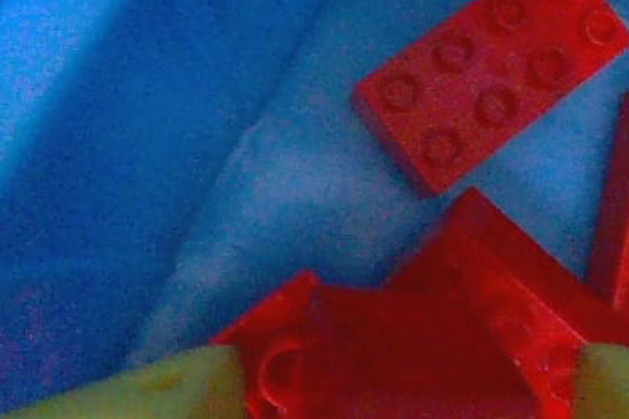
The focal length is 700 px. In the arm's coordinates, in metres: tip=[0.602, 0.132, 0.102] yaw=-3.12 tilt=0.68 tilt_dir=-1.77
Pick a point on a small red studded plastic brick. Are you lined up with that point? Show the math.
Small red studded plastic brick: at (264, 335)
Where the gripper would land if lowered straight down: (350, 329)
Offset right in the image ≈ -0.020 m
Offset up in the image ≈ 0.000 m
Image right, in the arm's axes = (cos(yaw), sin(yaw)) = (cos(-3.12), sin(-3.12)) = (-1.000, -0.022)
Image up, in the arm's axes = (-sin(yaw), cos(yaw)) = (0.022, -1.000)
Move = offset right * image right + offset up * image up = -0.020 * (-1.000, -0.022) + 0.000 * (0.022, -1.000) = (0.020, 0.000) m
Goal = tip + move = (0.602, 0.132) + (0.020, 0.000) = (0.622, 0.132) m
Length of the move = sqrt(0.020^2 + 0.000^2) = 0.02000 m
Lined up (within 0.02 m)? 0.02000 >= 0.02, so no
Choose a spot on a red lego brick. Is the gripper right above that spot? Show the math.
Red lego brick: at (443, 102)
Where the gripper would land if lowered straight down: (350, 329)
Offset right in the image ≈ 0.019 m
Offset up in the image ≈ 0.052 m
Image right, in the arm's axes = (cos(yaw), sin(yaw)) = (cos(-3.12), sin(-3.12)) = (-1.000, -0.022)
Image up, in the arm's axes = (-sin(yaw), cos(yaw)) = (0.022, -1.000)
Move = offset right * image right + offset up * image up = 0.019 * (-1.000, -0.022) + 0.052 * (0.022, -1.000) = (-0.018, -0.052) m
Goal = tip + move = (0.602, 0.132) + (-0.018, -0.052) = (0.584, 0.080) m
Length of the move = sqrt((-0.018)^2 + (-0.052)^2) = 0.055 m
Lined up (within 0.02 m)? 0.055 >= 0.02, so no
